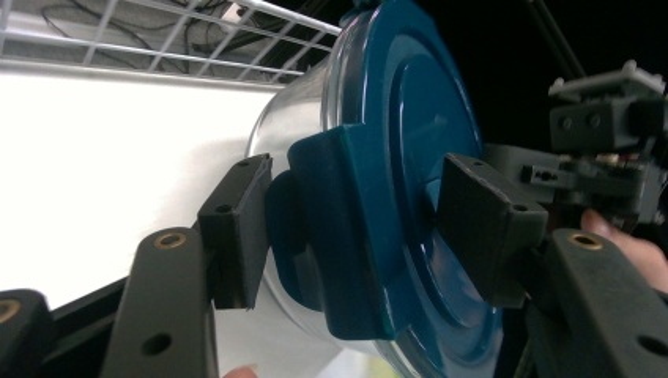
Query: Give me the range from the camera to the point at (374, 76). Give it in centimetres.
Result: It's about 9.6 cm away.
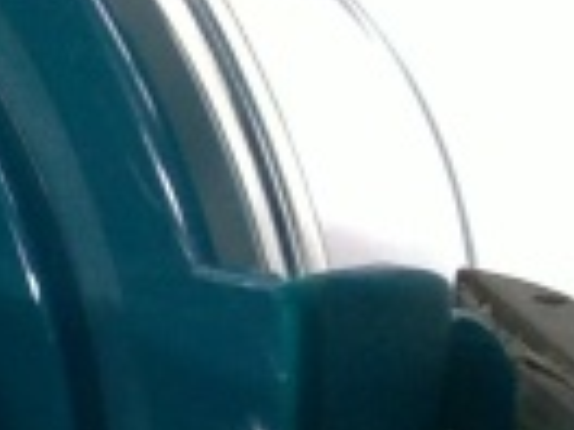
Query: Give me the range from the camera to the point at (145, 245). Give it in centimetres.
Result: It's about 7.3 cm away.
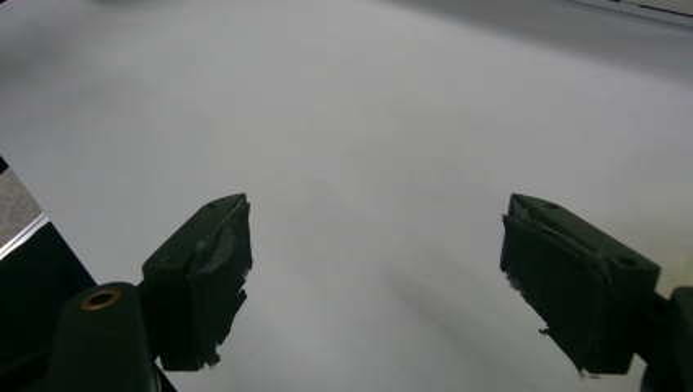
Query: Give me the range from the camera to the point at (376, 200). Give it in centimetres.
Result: It's about 18.0 cm away.
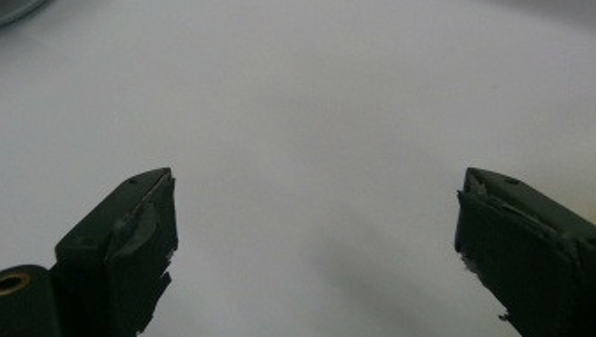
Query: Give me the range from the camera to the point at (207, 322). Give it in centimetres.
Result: It's about 14.7 cm away.
